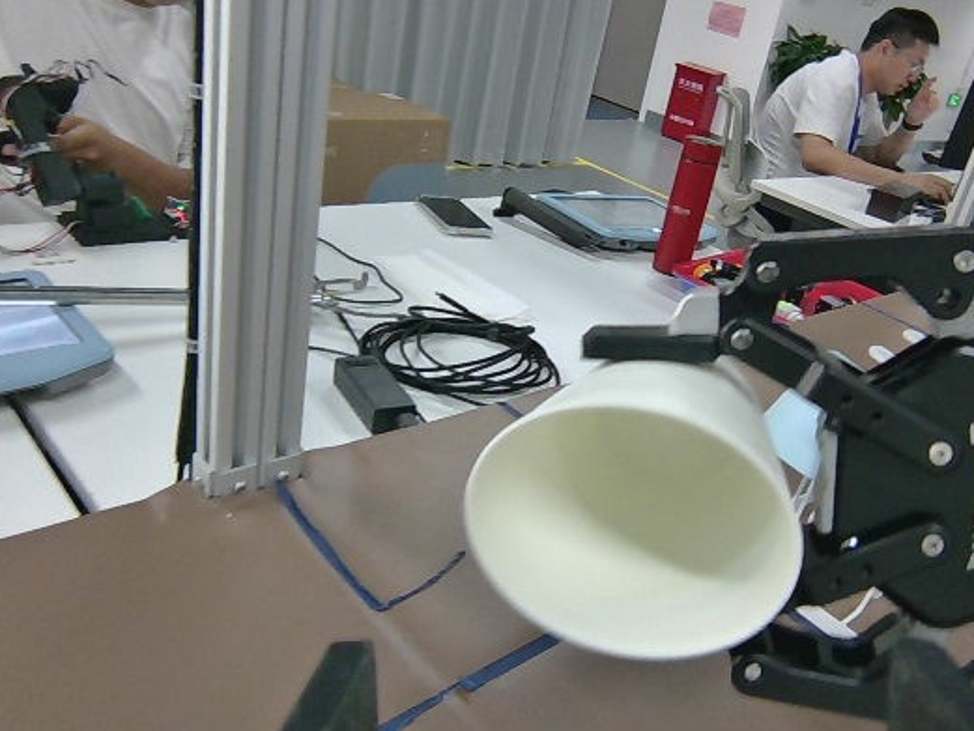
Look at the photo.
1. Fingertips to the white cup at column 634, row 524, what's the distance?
9.4 centimeters
